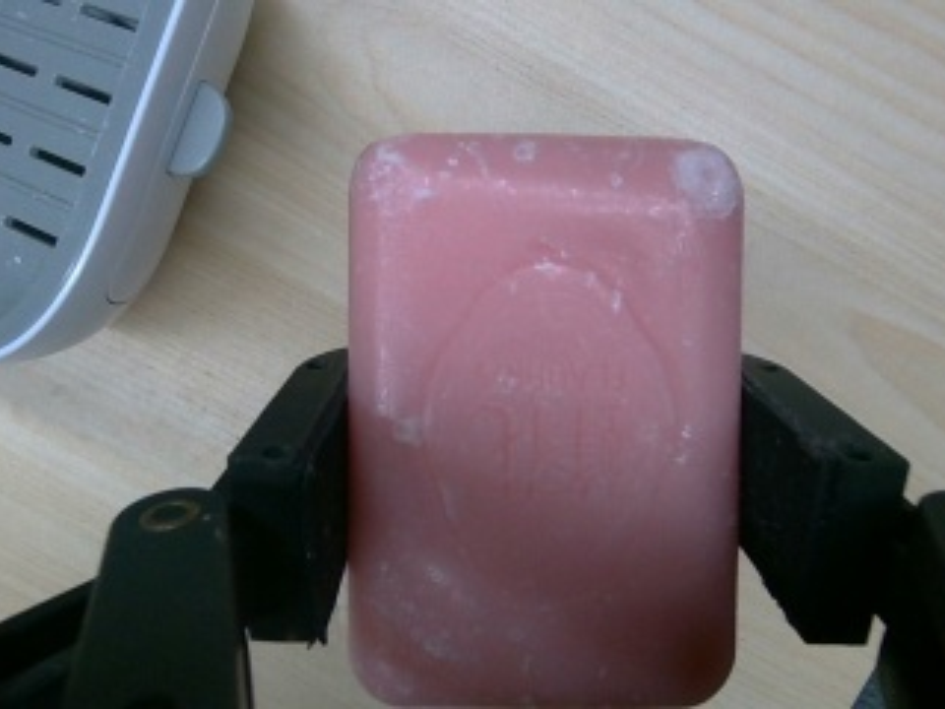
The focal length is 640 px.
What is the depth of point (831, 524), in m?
0.069
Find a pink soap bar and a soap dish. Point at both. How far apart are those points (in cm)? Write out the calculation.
Pink soap bar: at (547, 246), depth ≈ 7.7 cm
Soap dish: at (45, 110), depth ≈ 14.1 cm
Difference in the image plane ≈ 11.2 cm
Depth difference = 14.1 - 7.7 = 6.4 cm
Straight-line distance = sqrt(difference in the image plane^2 + depth difference^2) = sqrt(11.2^2 + 6.4^2) = 12.9 cm
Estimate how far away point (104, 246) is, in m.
0.123
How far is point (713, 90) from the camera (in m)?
0.178
